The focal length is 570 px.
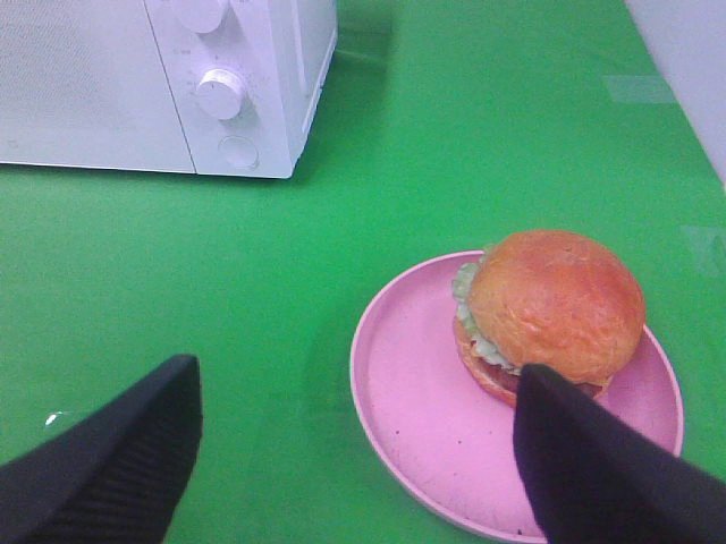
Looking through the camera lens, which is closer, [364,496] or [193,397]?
[193,397]

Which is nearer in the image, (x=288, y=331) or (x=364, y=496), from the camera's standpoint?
(x=364, y=496)

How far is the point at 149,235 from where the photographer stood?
0.506 m

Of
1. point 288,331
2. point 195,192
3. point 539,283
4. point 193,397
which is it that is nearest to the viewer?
point 193,397

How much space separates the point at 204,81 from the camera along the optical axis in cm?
44.3

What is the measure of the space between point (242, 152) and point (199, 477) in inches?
10.82

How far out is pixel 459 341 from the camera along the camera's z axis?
36.1 centimetres

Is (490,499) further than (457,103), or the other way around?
(457,103)

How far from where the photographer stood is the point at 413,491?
328mm

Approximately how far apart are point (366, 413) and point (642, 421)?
17.5cm

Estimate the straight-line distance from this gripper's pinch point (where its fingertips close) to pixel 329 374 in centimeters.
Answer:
29.3

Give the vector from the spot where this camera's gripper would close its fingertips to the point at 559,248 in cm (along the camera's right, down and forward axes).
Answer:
(11.1, -3.2, 20.2)

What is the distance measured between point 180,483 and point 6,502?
0.045 m

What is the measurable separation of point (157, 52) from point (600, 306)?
0.370 meters

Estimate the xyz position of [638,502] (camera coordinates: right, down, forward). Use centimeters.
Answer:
(3.6, 3.3, 7.5)

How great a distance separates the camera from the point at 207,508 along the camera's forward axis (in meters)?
0.349

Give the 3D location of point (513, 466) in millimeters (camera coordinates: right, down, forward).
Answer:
(92, 133, 352)

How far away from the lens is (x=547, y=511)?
0.340ft

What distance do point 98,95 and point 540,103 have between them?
44.9cm

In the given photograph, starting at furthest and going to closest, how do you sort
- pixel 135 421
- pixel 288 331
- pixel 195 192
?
pixel 195 192 > pixel 288 331 > pixel 135 421

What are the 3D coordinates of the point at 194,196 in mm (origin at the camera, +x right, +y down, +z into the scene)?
(-160, -51, 540)

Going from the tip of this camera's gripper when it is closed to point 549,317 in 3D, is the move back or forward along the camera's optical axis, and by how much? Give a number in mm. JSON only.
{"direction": "forward", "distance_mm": 180}

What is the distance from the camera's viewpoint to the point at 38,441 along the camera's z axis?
379 millimetres

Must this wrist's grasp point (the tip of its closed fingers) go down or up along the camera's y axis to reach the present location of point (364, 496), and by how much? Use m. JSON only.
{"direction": "down", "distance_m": 0.120}

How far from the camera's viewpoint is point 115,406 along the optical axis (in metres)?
0.091

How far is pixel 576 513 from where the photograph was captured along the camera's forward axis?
0.093 m

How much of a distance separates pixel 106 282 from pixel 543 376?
1.430ft
